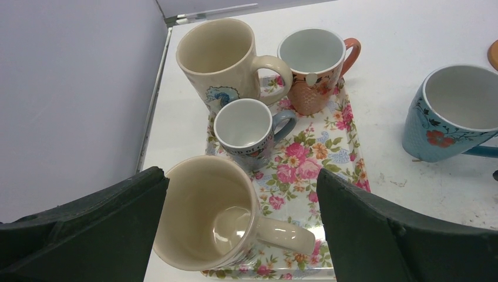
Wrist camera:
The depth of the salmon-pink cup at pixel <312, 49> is 339mm.
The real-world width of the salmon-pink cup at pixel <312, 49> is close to 87mm.
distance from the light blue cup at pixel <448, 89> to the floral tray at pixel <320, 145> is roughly 158mm
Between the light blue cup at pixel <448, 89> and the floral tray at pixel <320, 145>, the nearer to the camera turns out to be the light blue cup.
